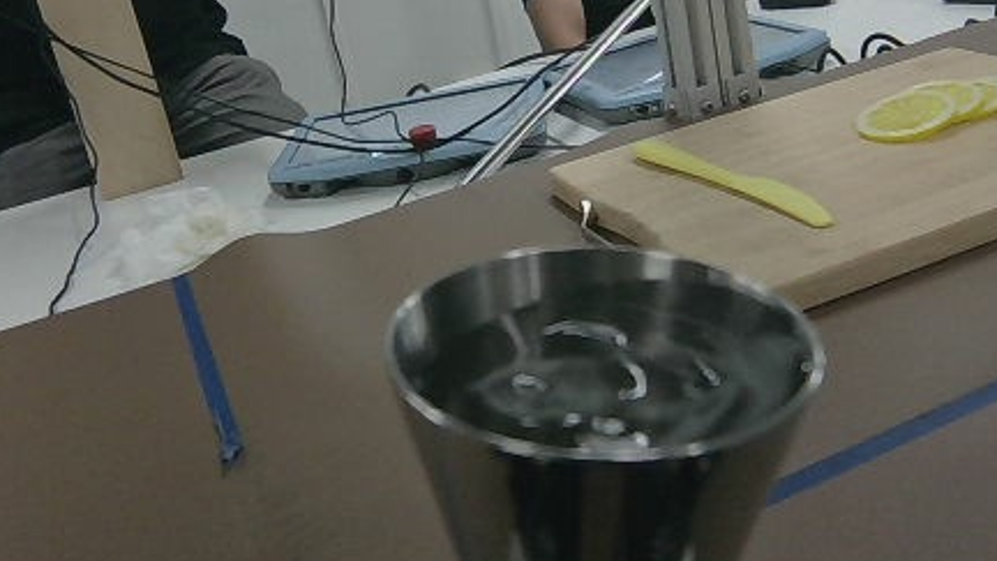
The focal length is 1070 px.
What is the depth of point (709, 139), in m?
0.691
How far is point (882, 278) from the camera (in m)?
0.504
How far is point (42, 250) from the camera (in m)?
1.115
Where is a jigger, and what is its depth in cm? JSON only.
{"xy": [603, 400], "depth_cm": 13.8}
